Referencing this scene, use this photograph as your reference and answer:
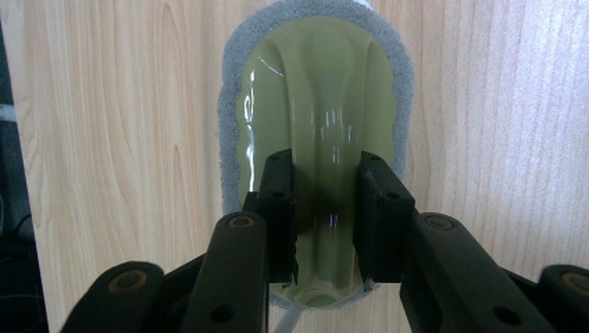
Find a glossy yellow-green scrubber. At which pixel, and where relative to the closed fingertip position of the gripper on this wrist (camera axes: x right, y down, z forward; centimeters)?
(320, 83), offset (-0.2, -3.3, -2.1)

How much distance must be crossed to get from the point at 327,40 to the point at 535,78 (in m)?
0.116

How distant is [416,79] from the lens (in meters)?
0.161

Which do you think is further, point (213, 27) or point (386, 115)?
point (213, 27)

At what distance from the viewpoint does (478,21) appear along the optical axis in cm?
14.7

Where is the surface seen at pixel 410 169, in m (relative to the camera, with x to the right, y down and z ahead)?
(0.065, 0.002, 0.170)

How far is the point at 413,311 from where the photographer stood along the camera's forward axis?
0.233 ft

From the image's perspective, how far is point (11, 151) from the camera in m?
1.181

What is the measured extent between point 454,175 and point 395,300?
0.085 m

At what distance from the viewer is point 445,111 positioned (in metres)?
0.159

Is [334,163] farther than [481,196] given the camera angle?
No

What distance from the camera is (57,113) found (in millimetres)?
263

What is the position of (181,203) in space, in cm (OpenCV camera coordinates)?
(-8.7, 2.8, 23.1)

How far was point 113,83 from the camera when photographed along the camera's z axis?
0.234m

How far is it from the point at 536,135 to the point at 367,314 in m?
0.140

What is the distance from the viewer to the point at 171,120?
0.220 m

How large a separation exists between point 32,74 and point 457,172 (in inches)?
13.68

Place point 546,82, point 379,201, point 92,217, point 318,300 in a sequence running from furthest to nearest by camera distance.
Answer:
1. point 92,217
2. point 546,82
3. point 318,300
4. point 379,201
